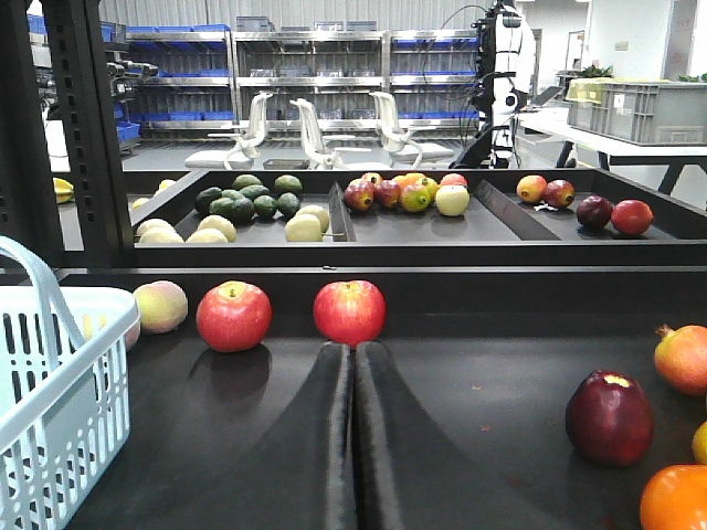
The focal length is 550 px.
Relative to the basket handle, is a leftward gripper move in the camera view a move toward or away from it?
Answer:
toward
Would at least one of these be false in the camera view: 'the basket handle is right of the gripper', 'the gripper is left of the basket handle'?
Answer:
yes
